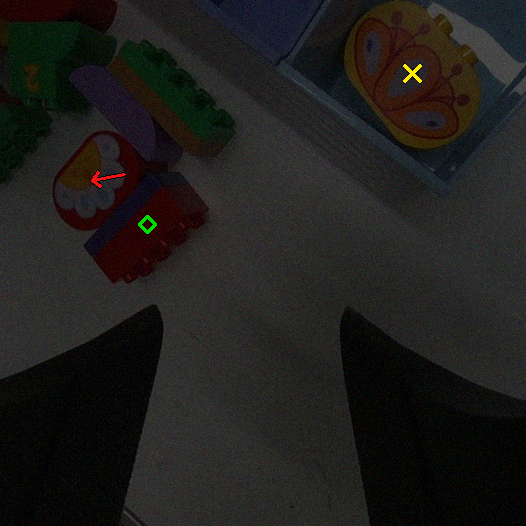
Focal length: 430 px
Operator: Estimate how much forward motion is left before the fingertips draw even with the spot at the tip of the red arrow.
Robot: The spot at the tip of the red arrow: 4.1in.
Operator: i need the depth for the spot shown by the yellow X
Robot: It's about 6.9in away.
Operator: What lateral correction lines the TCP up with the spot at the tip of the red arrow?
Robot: Approximately 3.6in left.
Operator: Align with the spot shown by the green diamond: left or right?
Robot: Should be left.
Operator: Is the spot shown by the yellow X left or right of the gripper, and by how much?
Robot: It's 2.6in right.
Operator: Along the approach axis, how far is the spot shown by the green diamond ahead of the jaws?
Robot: 3.3in more.
